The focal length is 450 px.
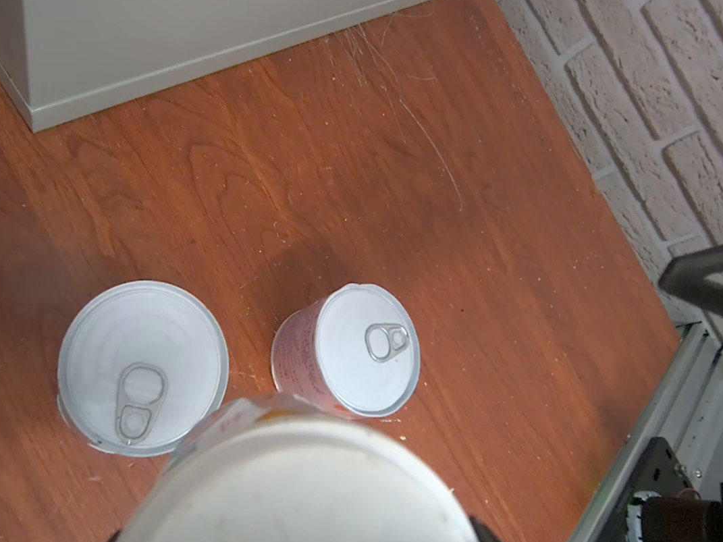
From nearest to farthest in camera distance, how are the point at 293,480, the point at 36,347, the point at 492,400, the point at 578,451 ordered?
the point at 293,480 → the point at 36,347 → the point at 492,400 → the point at 578,451

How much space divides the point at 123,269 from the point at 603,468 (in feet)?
1.516

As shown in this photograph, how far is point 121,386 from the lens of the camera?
0.189m

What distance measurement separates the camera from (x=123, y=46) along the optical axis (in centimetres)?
24.6

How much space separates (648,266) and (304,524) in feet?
2.370

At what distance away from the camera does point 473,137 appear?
0.503 meters

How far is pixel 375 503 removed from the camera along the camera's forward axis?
7.4cm

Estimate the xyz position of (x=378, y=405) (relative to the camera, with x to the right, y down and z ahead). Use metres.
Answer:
(0.008, 0.074, 0.265)

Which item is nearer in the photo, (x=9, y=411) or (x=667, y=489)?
(x=9, y=411)

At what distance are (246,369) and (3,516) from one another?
0.467 ft

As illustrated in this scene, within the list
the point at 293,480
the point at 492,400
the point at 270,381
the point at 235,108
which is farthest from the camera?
the point at 492,400

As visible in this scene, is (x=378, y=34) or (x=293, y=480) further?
(x=378, y=34)

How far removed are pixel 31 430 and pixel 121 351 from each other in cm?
7.5

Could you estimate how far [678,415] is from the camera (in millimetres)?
564

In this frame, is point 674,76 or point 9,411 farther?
point 674,76

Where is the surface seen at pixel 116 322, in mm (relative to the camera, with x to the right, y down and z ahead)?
(-112, 22, 194)

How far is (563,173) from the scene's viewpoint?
0.583 m

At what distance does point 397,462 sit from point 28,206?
0.262m

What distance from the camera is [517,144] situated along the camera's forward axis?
54.7 cm

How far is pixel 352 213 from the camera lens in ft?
1.236

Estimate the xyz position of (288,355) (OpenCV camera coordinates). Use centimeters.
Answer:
(-4.8, 5.0, 28.1)

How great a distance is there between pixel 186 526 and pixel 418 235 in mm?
363

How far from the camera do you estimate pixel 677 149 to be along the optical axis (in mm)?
606
